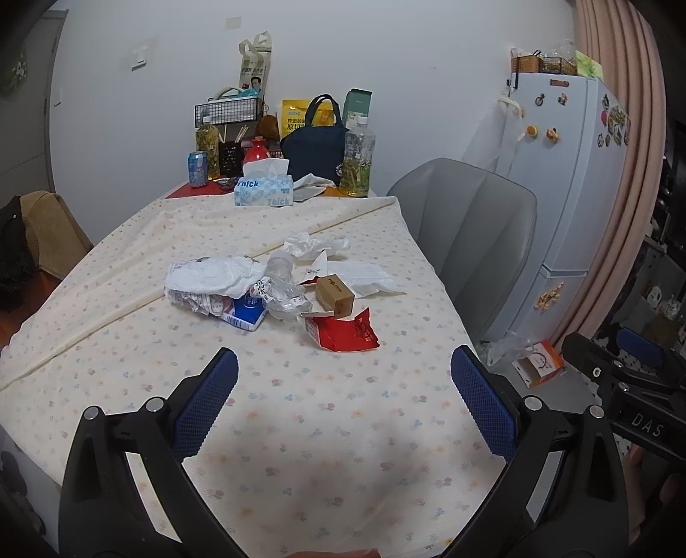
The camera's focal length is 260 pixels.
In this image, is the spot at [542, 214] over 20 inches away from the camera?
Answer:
yes
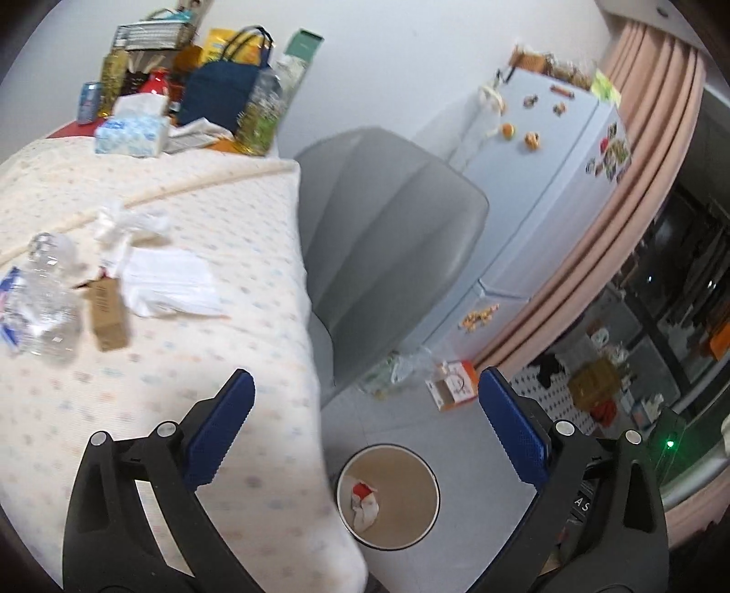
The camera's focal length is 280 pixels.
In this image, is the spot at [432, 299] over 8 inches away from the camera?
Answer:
yes
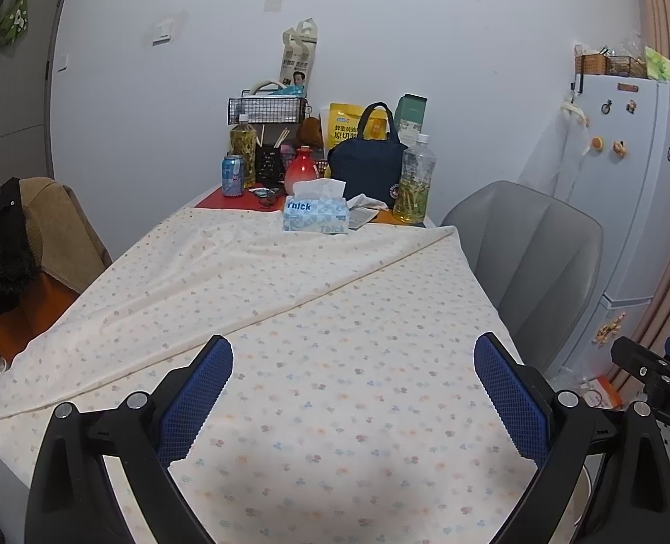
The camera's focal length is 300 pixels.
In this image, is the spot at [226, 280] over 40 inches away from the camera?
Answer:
no
